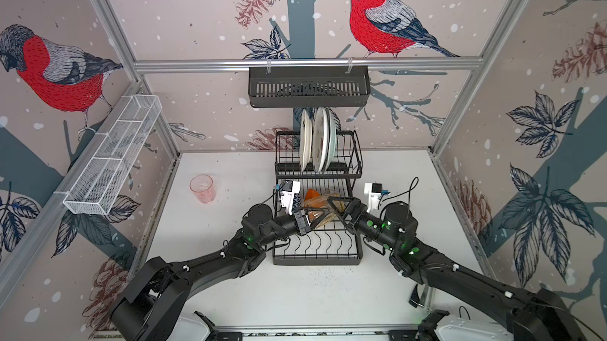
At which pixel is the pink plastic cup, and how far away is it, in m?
(204, 190), 0.993 m
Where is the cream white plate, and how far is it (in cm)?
(305, 145), 76.2 cm
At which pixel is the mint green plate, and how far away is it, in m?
(323, 145), 0.753 m
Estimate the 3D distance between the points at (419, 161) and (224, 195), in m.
0.843
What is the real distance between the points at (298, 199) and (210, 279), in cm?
46.2
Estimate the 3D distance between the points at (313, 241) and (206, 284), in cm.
49.0
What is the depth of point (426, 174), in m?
1.146
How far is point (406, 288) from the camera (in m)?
0.850
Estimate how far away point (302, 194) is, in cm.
105.2
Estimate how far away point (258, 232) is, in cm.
62.4
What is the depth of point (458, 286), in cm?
52.0
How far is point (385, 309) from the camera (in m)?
0.810
